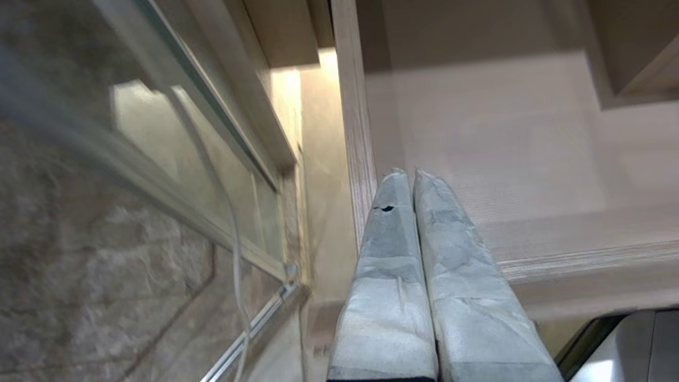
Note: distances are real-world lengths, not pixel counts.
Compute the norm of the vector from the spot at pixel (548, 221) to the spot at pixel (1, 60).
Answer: 15.1 inches.
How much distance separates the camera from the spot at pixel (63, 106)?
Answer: 7.8 inches.
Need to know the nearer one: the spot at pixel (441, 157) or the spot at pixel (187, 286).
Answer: The spot at pixel (441, 157).
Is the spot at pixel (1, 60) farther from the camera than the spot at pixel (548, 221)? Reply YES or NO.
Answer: NO.
